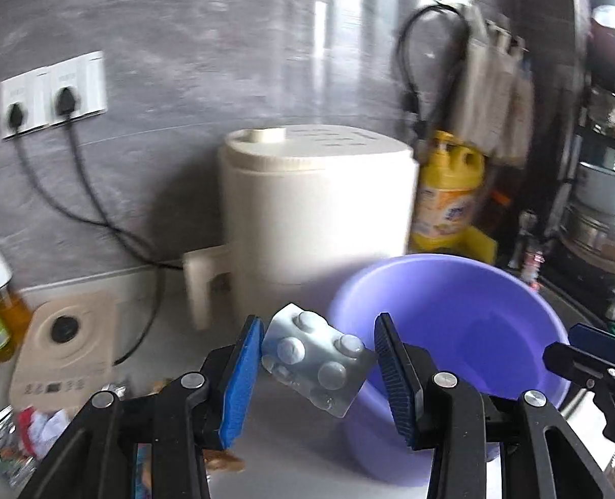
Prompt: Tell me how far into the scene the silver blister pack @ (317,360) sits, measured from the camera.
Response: 10.9 centimetres or so.

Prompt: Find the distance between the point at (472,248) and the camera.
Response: The camera is 59.3 centimetres from the point at (472,248).

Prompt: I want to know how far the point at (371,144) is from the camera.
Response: Somewhere near 30.7 centimetres.

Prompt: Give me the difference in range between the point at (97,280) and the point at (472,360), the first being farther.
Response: It's 13.9 centimetres farther away.

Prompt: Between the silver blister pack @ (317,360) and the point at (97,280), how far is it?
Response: Estimated: 47.2 centimetres.

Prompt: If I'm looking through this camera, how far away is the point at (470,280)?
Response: 27.5 centimetres, roughly.

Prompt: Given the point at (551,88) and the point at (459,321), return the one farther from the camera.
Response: The point at (551,88) is the farther one.

